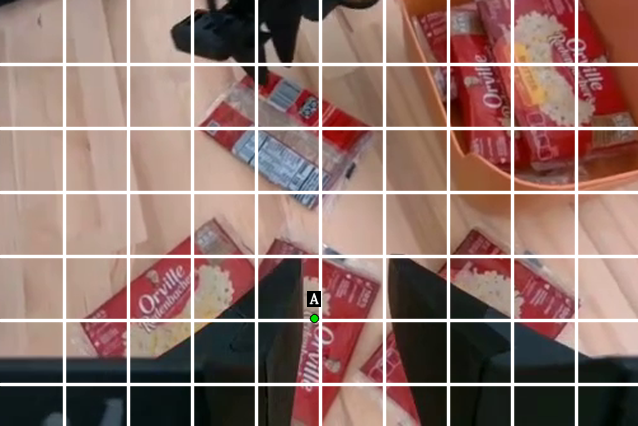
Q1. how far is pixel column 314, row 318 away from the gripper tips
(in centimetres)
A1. 26.1 cm

